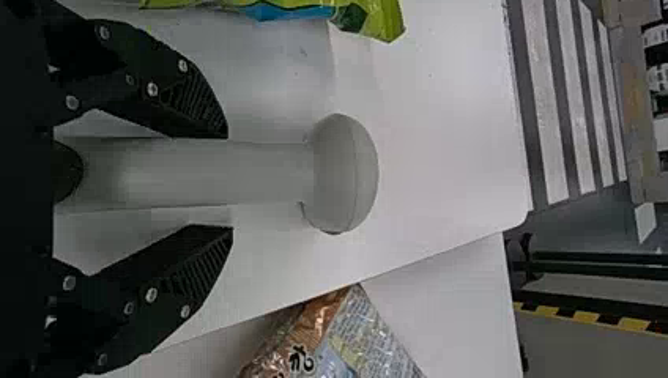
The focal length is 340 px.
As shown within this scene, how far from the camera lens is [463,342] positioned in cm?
44.1

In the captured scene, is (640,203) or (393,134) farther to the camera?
(640,203)

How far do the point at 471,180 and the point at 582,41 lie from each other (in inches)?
186.24

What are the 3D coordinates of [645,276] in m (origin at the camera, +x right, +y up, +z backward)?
(1.461, -0.426, -1.623)

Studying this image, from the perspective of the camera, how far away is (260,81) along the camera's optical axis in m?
0.225

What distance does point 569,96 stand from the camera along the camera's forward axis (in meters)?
3.367

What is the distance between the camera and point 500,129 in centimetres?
45.2

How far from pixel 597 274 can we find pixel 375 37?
2.078 metres

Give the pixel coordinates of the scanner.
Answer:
[347, 174]

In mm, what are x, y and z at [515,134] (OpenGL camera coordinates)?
(251, 75, -483)

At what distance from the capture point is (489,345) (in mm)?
480

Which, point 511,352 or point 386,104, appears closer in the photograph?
point 386,104

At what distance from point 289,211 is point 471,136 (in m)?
0.268

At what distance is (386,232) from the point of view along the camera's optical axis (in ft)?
0.951

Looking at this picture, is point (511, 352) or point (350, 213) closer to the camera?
point (350, 213)

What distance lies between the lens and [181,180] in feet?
0.462

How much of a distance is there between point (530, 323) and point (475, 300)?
1951mm

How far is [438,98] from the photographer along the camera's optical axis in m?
0.362
